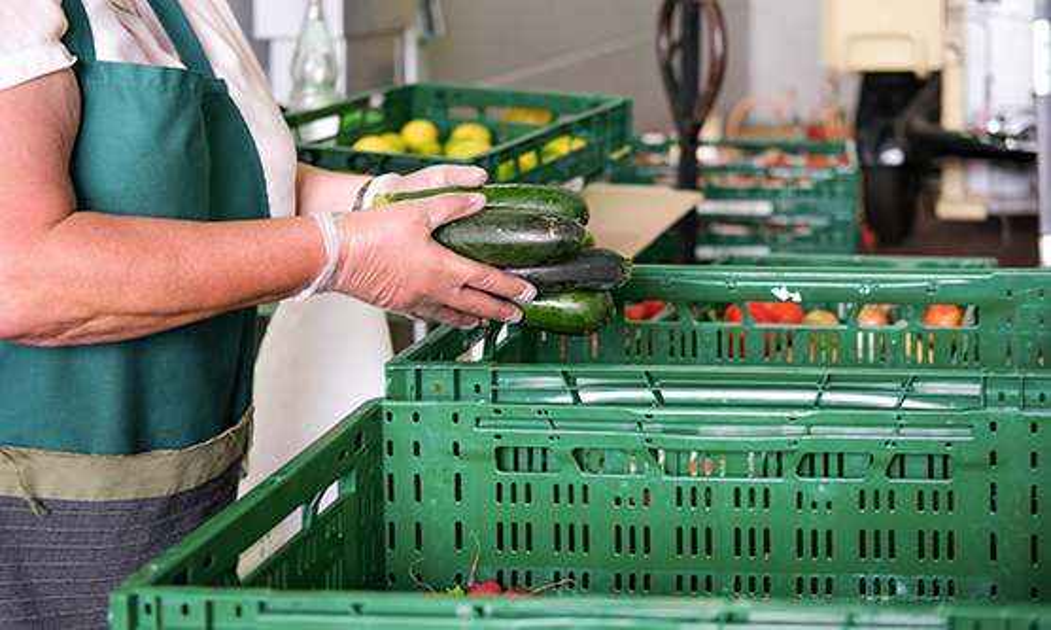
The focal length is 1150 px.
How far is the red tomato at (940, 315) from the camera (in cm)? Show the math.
Edges: (924, 316), (963, 316)
Actual size ≈ 7.2 cm
Size in pixels = 963 − 924 = 39 px
Distance from the camera = focal length × actual size / size in pixels = 1150 × 7.2 / 39 = 212.3 cm
